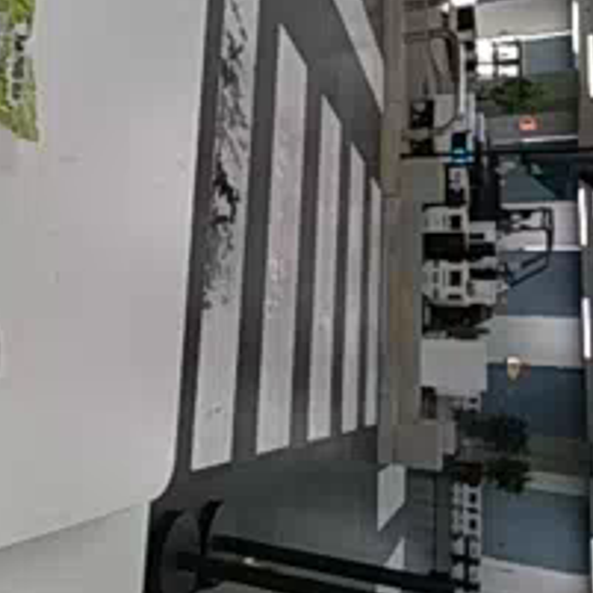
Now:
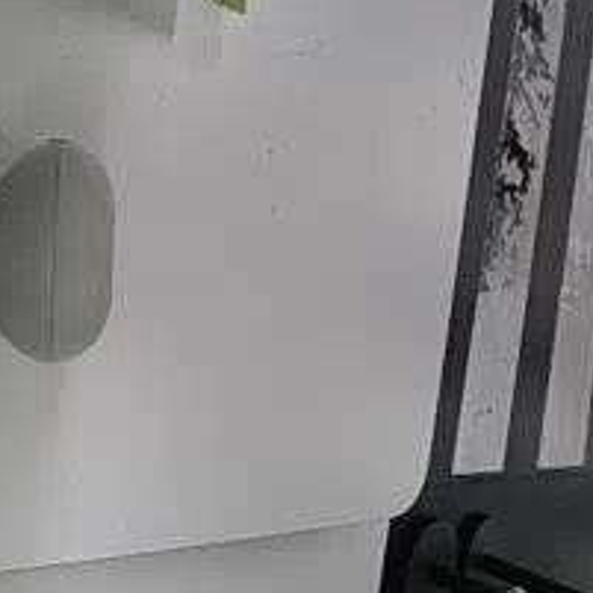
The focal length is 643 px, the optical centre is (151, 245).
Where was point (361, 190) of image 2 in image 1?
[117, 255]
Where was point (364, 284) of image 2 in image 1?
[123, 325]
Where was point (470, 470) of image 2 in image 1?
[205, 464]
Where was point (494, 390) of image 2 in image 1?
[219, 392]
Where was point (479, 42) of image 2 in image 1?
[191, 137]
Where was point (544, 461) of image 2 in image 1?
[260, 447]
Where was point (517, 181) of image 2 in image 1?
[227, 213]
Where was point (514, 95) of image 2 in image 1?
[221, 142]
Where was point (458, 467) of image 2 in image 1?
[196, 463]
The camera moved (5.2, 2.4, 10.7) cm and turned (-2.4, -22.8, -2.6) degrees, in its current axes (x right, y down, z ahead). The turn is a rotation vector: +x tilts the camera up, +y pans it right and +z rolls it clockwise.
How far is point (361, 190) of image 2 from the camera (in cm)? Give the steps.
In image 1: (117, 255)
Lens distortion: small
With the camera's turn undone = (117, 255) rotated by (2.4, 22.8, 2.6) degrees = (382, 232)
Shift in y = 232 - 190 = 42 px
Pixels from centre = 232 - 245 = -13 px
Depth = (focal length * move down - pixels from centre * move ahead) / shift = (643 * 2.4 - (-13) * 10.7) / 42 = (1543.2 - (-139.1)) / 42 = 1682.3 / 42 = 40.1 cm
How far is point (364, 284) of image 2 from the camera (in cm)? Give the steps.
In image 1: (123, 325)
Lens distortion: small
With the camera's turn undone = (123, 325) rotated by (2.4, 22.8, 2.6) degrees = (385, 306)
Shift in y = 306 - 284 = 22 px
Pixels from centre = 306 - 245 = 61 px
Depth = (focal length * move down - pixels from centre * move ahead) / shift = (643 * 2.4 - 61 * 10.7) / 22 = (1543.2 - 652.7) / 22 = 890.5 / 22 = 40.5 cm
